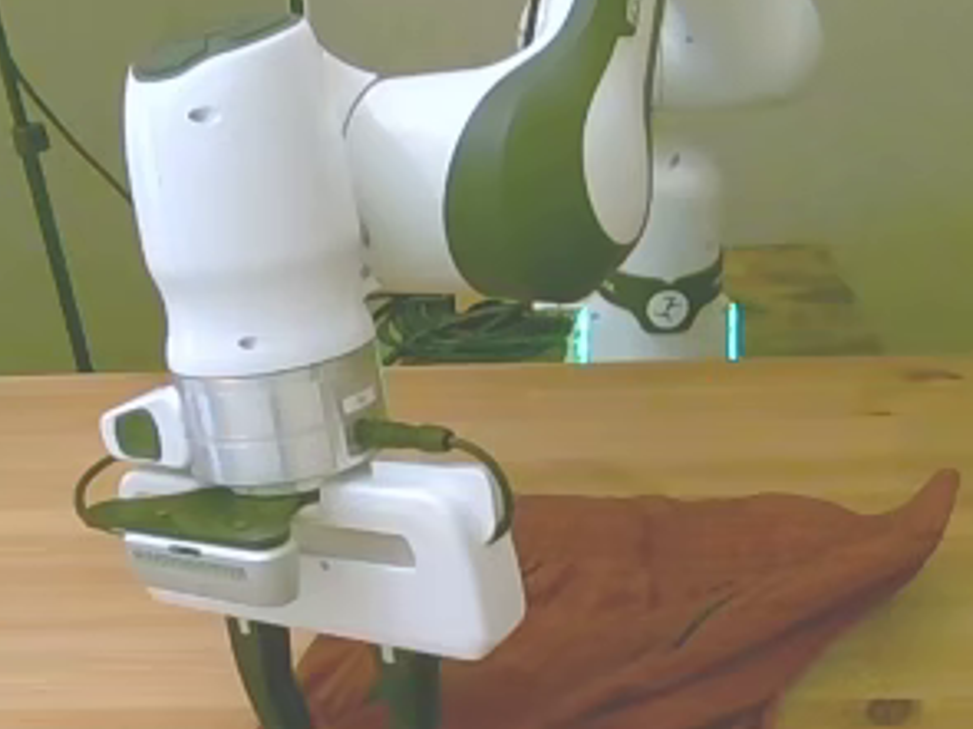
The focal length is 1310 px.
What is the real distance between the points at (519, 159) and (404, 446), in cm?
12.1
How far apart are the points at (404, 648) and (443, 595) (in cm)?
4.6
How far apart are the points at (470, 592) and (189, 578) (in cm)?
16.0
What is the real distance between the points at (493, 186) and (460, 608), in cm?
16.6
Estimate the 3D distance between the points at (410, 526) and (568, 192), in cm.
14.4
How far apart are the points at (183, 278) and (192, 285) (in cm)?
0.5
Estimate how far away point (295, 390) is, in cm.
51.2
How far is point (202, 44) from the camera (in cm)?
48.5
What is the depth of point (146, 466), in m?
0.581
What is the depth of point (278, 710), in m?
0.622
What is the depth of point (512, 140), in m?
0.501
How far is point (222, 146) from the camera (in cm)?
47.9
